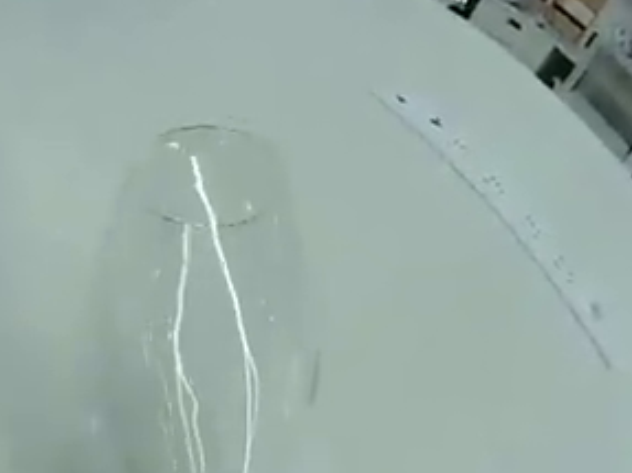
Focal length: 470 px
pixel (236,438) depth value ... 4.8 inches
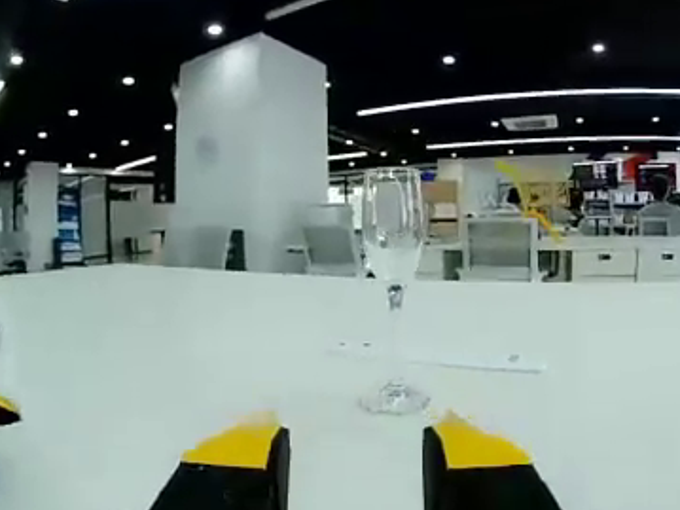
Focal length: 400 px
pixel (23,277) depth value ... 47.2 inches
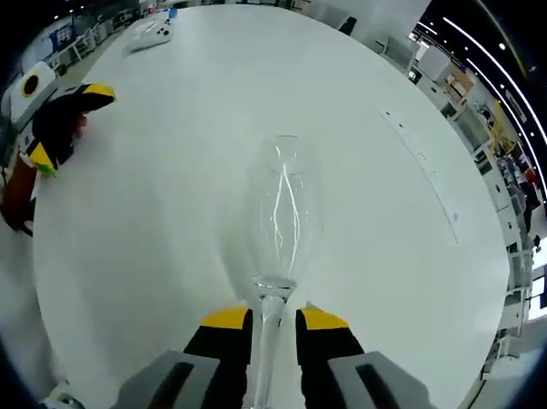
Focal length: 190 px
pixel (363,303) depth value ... 5.4 inches
